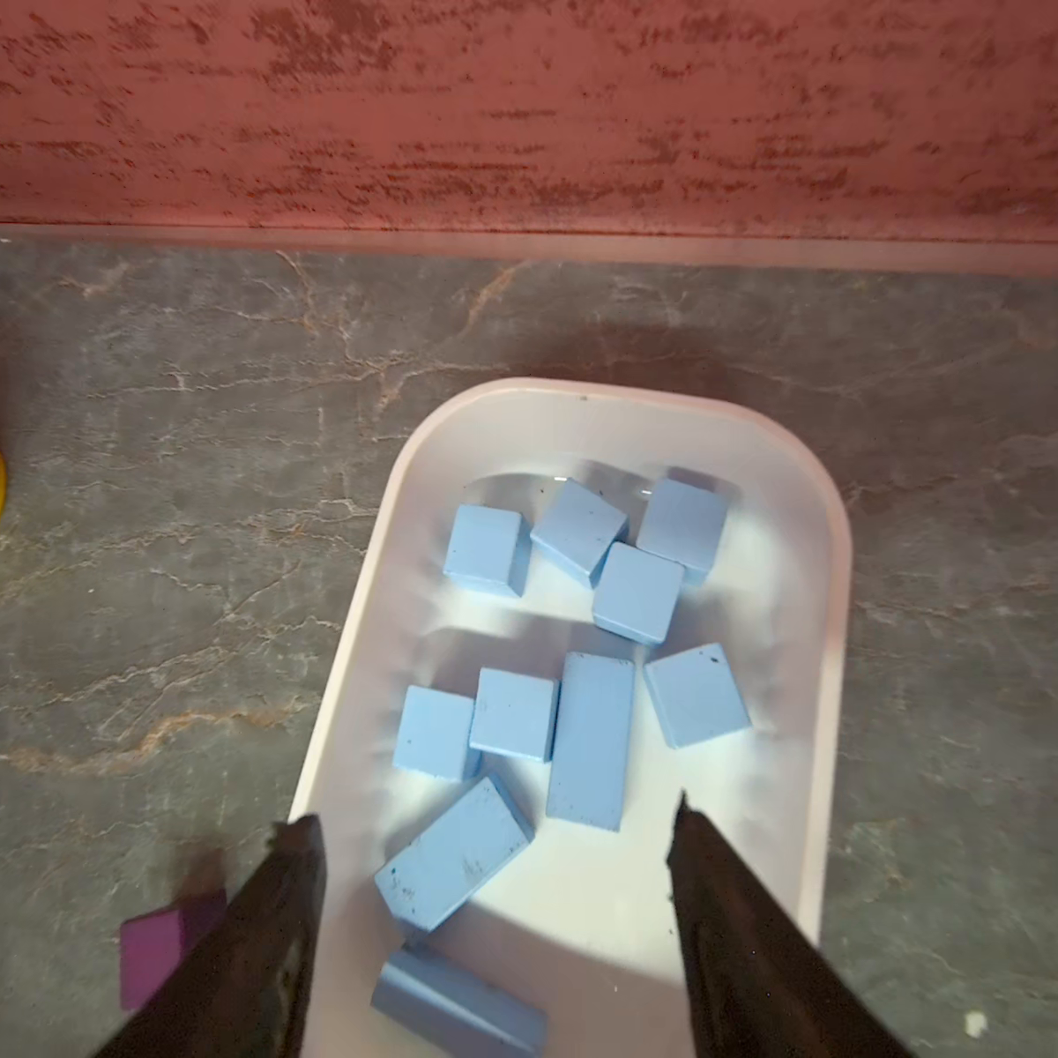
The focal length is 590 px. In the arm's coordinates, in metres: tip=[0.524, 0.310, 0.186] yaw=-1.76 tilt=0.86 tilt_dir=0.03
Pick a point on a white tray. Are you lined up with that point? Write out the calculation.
White tray: pixel (838, 588)
Spot straight below the gripper: (589, 802)
Gap right in the picture ≈ 0.086 m
Gap up in the picture ≈ 0.061 m
Picture right, in the arm's axes = (cos(yaw), sin(yaw)) = (cos(-1.76), sin(-1.76)) = (-0.188, -0.982)
Picture up, in the arm's axes = (-sin(yaw), cos(yaw)) = (0.982, -0.188)
Move = gap right × picture right + gap up × picture up = 0.086 × (-0.188, -0.982) + 0.061 × (0.982, -0.188) = (0.044, -0.096) m
New position = tip + move = (0.524, 0.310) + (0.044, -0.096) = (0.568, 0.214) m
Length of the move = √(0.044² + (-0.096)²) = 0.106 m
Lined up (within 0.02 m)? 0.106 ≥ 0.02, so no
